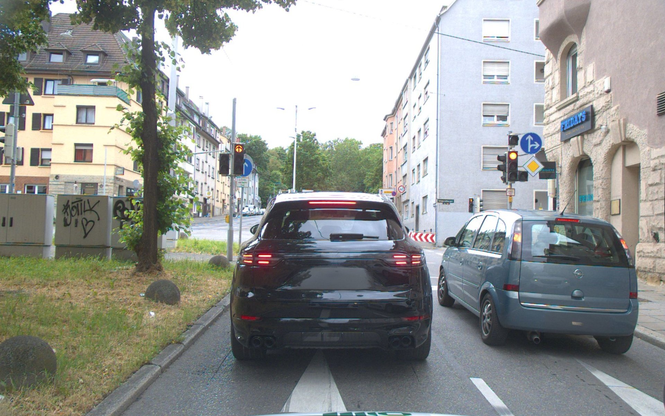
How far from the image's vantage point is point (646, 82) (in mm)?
12393

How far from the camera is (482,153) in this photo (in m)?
36.3

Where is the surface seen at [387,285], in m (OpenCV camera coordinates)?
(0.43, 0.67, 4.87)

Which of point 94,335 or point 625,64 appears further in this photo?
point 625,64

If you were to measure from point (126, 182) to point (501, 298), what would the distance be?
47.0 metres

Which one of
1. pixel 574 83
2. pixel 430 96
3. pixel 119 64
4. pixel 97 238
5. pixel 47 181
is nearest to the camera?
pixel 119 64

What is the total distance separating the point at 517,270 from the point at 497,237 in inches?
30.9

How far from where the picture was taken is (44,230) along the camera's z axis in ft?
40.0

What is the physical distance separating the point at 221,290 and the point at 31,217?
5.60 meters

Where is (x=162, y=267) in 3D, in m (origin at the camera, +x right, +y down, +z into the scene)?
(-3.14, 1.07, 10.00)

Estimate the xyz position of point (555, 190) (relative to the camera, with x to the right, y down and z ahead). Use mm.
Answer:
(8103, -520, 20858)

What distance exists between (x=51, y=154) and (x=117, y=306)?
48.3m

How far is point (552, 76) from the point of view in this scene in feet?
57.9

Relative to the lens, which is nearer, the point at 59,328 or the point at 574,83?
the point at 59,328

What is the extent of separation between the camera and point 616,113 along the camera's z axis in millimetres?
13587

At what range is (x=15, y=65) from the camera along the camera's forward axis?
31.8ft

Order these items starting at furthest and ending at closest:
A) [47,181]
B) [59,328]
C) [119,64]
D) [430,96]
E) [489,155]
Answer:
[47,181] → [430,96] → [489,155] → [119,64] → [59,328]

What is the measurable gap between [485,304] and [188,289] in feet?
15.9

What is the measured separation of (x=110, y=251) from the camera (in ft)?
41.1

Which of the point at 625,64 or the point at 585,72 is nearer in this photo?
the point at 625,64

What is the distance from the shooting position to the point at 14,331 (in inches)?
213

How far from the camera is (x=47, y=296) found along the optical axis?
7.48m

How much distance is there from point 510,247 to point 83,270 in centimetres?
711
